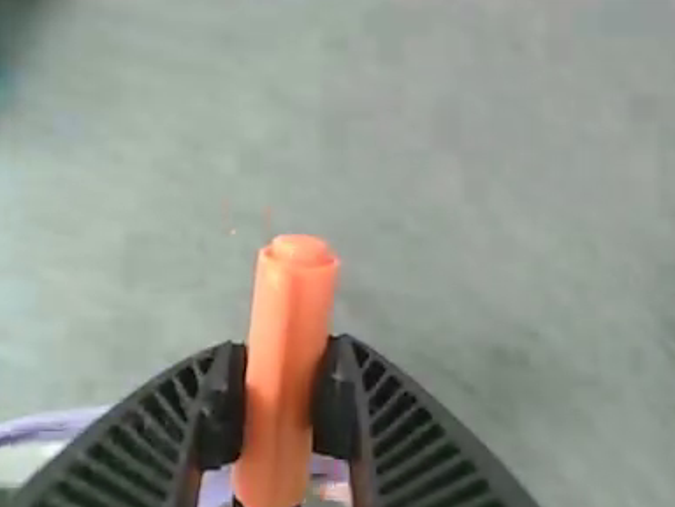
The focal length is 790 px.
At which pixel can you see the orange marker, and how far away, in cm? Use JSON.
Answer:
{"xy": [283, 315], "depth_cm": 11.8}

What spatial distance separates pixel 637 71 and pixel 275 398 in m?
0.379

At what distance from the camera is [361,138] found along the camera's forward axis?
0.466m

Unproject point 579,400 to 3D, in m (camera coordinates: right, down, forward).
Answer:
(0.112, 0.068, 0.369)

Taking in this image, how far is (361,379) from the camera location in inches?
4.69

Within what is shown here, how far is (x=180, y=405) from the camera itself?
115 millimetres

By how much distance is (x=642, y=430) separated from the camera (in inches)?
14.03

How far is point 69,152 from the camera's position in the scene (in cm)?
52.3

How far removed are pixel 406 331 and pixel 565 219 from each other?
3.96 inches

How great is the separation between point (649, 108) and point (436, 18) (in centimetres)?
14.1

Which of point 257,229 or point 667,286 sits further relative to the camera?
point 257,229

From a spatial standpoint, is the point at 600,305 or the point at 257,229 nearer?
the point at 600,305

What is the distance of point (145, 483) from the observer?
0.319 feet

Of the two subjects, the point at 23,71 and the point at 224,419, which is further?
the point at 23,71

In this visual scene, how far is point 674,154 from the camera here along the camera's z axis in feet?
1.346

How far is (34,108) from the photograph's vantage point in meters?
0.550

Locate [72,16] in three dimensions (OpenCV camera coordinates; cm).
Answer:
(-19.4, -17.4, 58.0)

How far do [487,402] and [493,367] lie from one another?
0.018 metres
